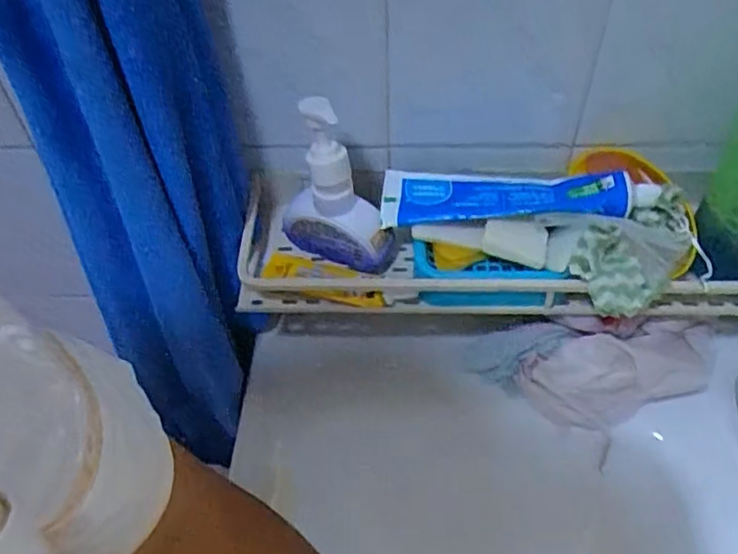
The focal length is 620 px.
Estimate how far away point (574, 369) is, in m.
0.489
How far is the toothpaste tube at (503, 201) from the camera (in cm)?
48.6
